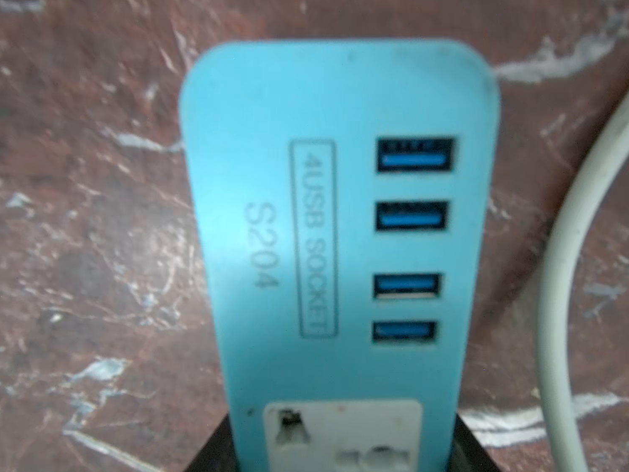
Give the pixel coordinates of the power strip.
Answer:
[338,214]

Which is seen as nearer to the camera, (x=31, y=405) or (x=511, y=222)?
(x=511, y=222)

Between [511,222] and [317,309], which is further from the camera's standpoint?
[511,222]

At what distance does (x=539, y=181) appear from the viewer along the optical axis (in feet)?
0.235

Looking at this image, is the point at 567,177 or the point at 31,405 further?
the point at 31,405

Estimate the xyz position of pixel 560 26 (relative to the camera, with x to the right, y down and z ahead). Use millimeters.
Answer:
(58, -46, 61)

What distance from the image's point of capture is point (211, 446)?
7.1 cm

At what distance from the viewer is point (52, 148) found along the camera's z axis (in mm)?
80

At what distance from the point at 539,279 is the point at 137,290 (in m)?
0.122

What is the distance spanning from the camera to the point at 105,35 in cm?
7.1

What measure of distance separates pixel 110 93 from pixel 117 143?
1.1cm

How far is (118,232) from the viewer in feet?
0.283

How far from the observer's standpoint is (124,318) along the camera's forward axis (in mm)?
95

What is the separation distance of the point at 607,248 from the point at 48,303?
0.169m

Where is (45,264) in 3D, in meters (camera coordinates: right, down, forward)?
(-0.078, 0.008, 0.091)

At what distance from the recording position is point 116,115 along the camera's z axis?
0.076 meters

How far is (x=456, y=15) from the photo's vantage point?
62 millimetres

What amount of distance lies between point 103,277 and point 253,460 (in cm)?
6.5
